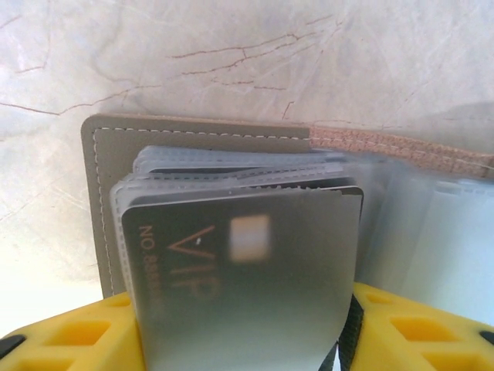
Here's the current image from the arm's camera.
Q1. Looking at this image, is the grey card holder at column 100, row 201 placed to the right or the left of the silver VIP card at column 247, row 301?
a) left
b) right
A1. a) left

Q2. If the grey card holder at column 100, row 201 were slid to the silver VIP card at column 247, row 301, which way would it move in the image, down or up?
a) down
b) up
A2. a) down

